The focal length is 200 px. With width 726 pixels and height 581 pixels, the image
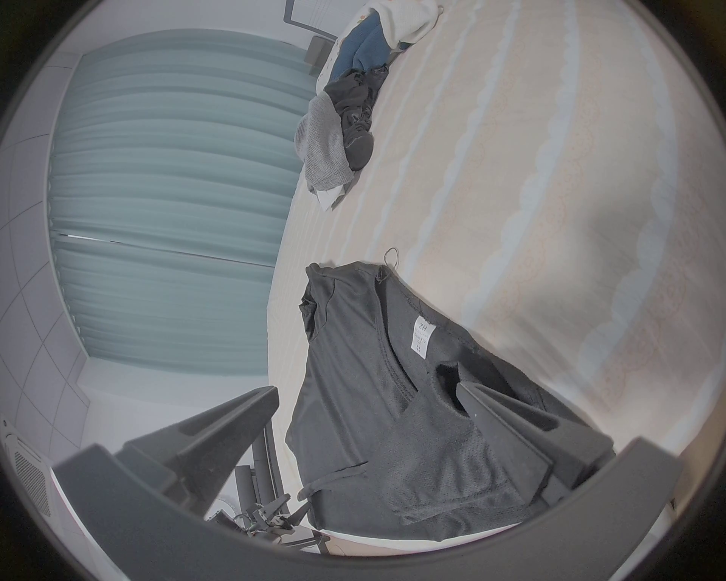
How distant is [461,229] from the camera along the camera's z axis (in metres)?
0.141

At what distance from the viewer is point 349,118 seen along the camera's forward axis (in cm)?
29.8

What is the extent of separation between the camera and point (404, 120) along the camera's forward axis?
0.219 metres

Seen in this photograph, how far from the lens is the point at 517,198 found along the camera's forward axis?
10.2cm

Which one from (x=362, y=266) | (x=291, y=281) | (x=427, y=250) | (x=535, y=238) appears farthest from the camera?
(x=291, y=281)

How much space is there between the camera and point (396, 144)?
231 mm

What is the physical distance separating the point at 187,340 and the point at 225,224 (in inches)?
53.86

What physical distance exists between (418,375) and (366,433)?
0.113m

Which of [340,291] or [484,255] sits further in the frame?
[340,291]

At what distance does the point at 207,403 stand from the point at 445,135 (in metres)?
2.788

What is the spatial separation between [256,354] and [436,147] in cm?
261.8

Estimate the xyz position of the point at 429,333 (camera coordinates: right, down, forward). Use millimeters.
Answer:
(54, 34, 152)

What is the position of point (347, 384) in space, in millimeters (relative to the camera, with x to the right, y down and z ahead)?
(-20, 127, 251)

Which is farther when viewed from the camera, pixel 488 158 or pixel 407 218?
pixel 407 218

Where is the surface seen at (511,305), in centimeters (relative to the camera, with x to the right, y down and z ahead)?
(9.2, 0.9, 10.3)

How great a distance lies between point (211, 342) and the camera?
179.0cm

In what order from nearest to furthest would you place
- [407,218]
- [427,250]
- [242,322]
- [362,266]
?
[427,250], [407,218], [362,266], [242,322]

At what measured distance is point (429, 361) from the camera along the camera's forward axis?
0.148m

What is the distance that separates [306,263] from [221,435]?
0.513m

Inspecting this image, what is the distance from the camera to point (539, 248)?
0.090 metres

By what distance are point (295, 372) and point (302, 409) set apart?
130 millimetres

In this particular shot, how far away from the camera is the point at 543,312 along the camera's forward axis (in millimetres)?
85

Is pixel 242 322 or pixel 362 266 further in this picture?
pixel 242 322
